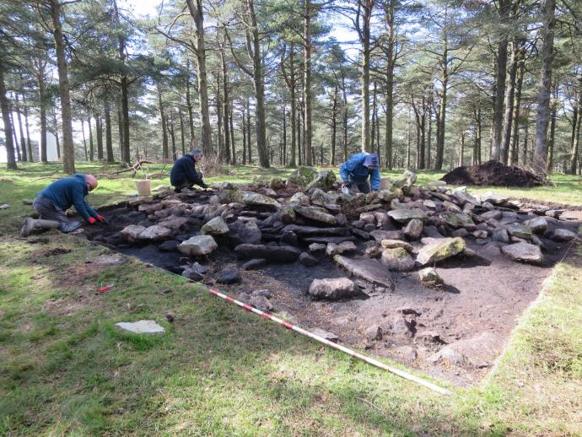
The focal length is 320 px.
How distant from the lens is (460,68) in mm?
18406

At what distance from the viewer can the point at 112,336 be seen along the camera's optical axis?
7.52 feet

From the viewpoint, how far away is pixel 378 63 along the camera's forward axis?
20.9 meters

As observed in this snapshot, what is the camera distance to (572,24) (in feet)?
33.8

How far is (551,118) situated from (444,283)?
22809 mm

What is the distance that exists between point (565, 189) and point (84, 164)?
22025 millimetres

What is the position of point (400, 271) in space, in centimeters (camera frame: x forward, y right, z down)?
(388, 131, 63)

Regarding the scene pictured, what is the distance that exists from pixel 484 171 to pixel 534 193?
195 cm

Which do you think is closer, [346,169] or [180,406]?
[180,406]

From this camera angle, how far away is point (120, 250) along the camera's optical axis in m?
4.46

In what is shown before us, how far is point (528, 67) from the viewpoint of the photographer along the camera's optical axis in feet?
55.7

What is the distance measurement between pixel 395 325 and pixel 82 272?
329cm

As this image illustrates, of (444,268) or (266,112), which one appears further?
(266,112)

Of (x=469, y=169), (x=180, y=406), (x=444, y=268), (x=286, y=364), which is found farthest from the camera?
(x=469, y=169)

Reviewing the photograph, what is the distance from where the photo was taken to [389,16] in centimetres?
1489

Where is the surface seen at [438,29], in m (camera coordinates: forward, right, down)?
(15.74, 7.15, -9.16)

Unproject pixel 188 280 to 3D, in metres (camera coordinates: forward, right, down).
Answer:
(3.39, -1.07, 0.65)

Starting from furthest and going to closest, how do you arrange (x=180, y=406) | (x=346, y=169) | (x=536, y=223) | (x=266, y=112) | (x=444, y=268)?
1. (x=266, y=112)
2. (x=346, y=169)
3. (x=536, y=223)
4. (x=444, y=268)
5. (x=180, y=406)

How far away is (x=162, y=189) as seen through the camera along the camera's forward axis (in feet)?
26.0

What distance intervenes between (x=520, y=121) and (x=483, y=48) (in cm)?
512

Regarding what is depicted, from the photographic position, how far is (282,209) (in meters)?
5.11

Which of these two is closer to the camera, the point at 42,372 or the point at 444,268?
the point at 42,372

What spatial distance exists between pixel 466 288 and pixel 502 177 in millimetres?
7861
